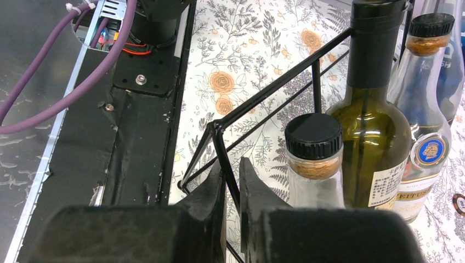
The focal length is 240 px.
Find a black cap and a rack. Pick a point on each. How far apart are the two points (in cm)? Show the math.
Black cap: at (313, 130), depth ≈ 11.9 cm
Rack: at (218, 125), depth ≈ 11.3 cm
Difference in the image plane ≈ 4.7 cm
Depth difference = 11.9 - 11.3 = 0.6 cm
Distance = sqrt(difference in the image plane^2 + depth difference^2) = sqrt(4.7^2 + 0.6^2) = 4.7 cm
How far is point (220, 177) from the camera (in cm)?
10.9
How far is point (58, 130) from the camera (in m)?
0.27
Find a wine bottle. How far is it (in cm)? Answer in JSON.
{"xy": [415, 99], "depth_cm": 22.9}
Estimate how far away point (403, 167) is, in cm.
18.5
